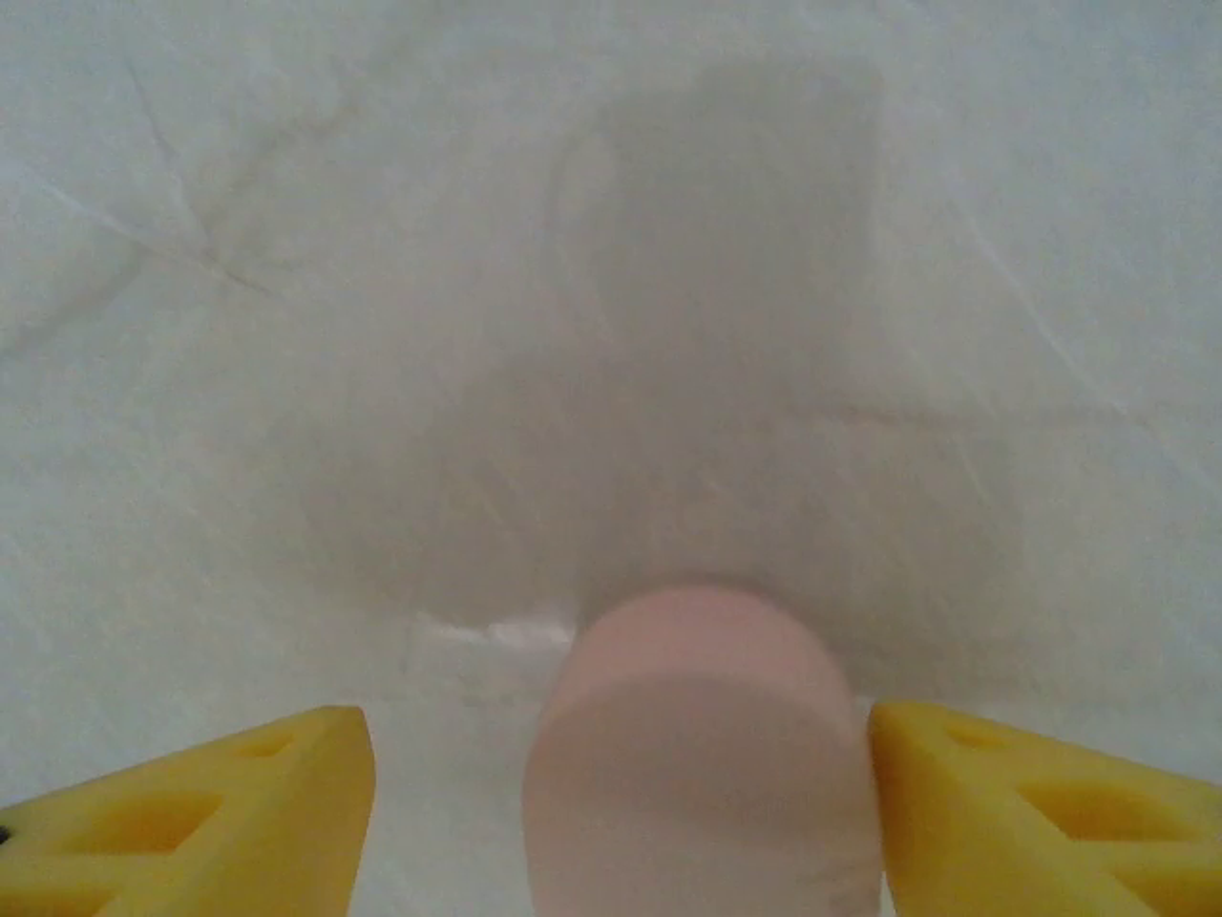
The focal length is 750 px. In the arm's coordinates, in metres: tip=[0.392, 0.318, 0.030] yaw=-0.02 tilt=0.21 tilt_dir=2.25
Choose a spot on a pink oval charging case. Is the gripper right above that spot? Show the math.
Pink oval charging case: at (697, 765)
Going straight down, the gripper lands at: (614, 744)
Error right in the image ≈ 0.010 m
Error up in the image ≈ 0.004 m
Image right, in the arm's axes = (cos(yaw), sin(yaw)) = (cos(-0.02), sin(-0.02)) = (1.000, -0.020)
Image up, in the arm's axes = (-sin(yaw), cos(yaw)) = (0.020, 1.000)
Move = error right × image right + error up × image up = 0.010 × (1.000, -0.020) + 0.004 × (0.020, 1.000) = (0.010, 0.004) m
Goal = tip + move = (0.392, 0.318) + (0.010, 0.004) = (0.402, 0.322) m
Distance to move = √(0.010² + 0.004²) = 0.011 m
Lined up (within 0.02 m)? 0.011 < 0.02, so yes
